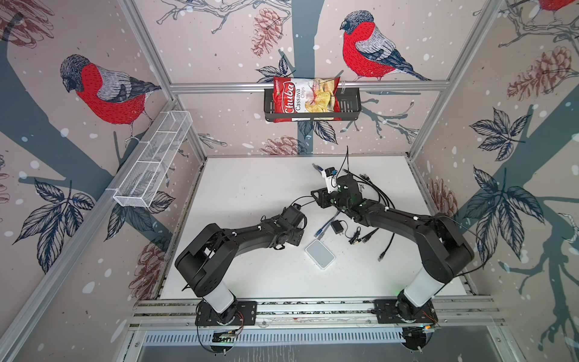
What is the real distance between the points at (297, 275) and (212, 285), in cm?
42.8
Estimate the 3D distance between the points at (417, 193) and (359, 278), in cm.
53.3
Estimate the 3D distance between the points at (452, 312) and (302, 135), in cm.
96.5
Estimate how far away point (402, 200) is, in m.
1.058
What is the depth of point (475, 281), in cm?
84.8
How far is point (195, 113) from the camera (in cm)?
108.7
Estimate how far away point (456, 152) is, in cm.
93.2
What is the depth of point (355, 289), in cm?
80.3
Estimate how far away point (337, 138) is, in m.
1.235
